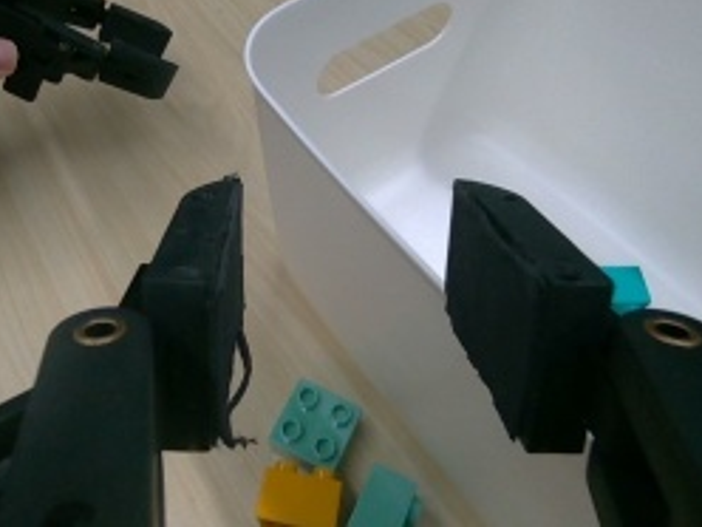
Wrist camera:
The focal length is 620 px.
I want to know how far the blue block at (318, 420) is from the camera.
The distance from the camera to the blue block at (318, 420) comes out to 268 mm.

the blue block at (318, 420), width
The span of the blue block at (318, 420) from edge to edge is 30 mm.

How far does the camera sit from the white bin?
From where the picture was taken, the white bin is about 298 mm away.

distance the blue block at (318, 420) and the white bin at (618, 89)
From the blue block at (318, 420) to the white bin at (618, 89) it is 212 mm.

